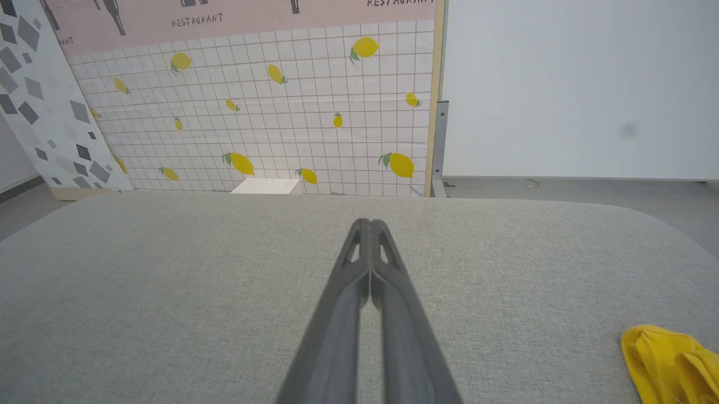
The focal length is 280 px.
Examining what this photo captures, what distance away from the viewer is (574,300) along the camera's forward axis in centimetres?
25.8

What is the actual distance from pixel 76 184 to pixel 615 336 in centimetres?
193.0

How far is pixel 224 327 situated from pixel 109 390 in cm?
9.6

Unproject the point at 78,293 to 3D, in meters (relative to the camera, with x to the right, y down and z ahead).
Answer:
(-0.323, 0.106, 0.303)

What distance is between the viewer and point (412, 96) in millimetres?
832

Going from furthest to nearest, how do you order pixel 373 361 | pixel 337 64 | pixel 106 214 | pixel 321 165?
1. pixel 321 165
2. pixel 337 64
3. pixel 106 214
4. pixel 373 361

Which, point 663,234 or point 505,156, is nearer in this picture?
point 663,234

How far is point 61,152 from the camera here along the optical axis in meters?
1.196

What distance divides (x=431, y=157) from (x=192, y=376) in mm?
843

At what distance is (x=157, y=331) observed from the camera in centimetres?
25.5

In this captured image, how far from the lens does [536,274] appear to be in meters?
0.288

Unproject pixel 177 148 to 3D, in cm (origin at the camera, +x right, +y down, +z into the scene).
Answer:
(-71.3, -20.1, 107.2)

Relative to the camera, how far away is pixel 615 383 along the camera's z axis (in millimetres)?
194

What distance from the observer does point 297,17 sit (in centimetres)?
77.0

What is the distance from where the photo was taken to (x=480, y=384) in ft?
0.661

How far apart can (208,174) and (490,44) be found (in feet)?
3.701

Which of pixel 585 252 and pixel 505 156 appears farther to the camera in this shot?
pixel 505 156
